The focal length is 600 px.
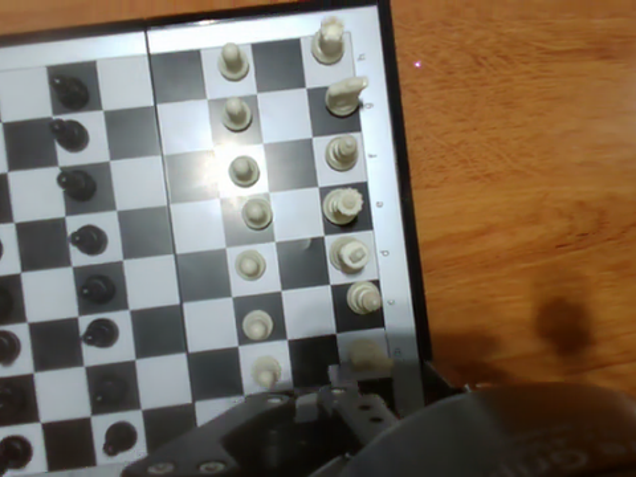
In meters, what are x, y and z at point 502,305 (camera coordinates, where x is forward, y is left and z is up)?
(0.295, -0.089, -0.032)

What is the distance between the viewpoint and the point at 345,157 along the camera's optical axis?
0.846 feet

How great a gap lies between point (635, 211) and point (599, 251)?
0.026 meters

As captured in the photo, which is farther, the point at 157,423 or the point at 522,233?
the point at 522,233

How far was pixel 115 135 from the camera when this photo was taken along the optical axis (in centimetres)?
26.5

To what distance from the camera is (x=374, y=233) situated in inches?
10.83

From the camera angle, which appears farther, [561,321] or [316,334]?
[561,321]

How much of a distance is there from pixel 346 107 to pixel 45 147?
0.444ft

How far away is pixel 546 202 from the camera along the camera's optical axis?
0.297 meters

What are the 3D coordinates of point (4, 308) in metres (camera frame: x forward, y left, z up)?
(0.259, 0.139, -0.031)

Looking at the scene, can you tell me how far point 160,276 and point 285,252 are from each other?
2.25 inches

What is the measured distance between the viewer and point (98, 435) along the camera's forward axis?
0.264 metres

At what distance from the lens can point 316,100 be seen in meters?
0.272

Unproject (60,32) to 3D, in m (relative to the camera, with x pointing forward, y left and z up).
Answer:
(0.264, 0.115, 0.092)

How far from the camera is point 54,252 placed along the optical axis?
0.263 metres

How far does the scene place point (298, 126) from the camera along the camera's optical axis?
0.272 metres

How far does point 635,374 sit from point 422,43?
19.1 centimetres

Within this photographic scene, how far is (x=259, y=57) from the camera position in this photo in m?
0.270

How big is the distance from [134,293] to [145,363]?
1.26 inches

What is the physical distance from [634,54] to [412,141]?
0.116 meters

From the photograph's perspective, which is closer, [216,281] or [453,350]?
[216,281]
